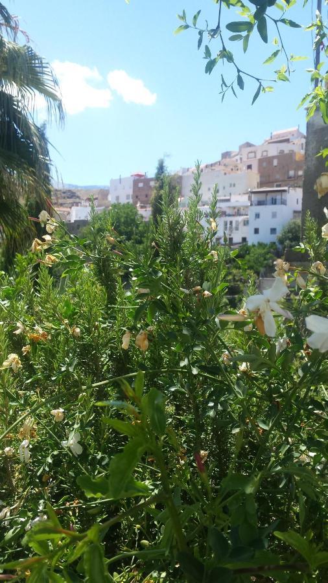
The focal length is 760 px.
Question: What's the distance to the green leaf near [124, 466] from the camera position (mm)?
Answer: 473 mm.

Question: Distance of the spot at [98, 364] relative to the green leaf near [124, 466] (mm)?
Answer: 66 mm.

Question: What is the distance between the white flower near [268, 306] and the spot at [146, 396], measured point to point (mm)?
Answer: 94 mm.

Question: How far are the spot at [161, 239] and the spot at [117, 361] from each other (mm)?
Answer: 83 mm.

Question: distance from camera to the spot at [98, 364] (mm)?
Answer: 486 mm.

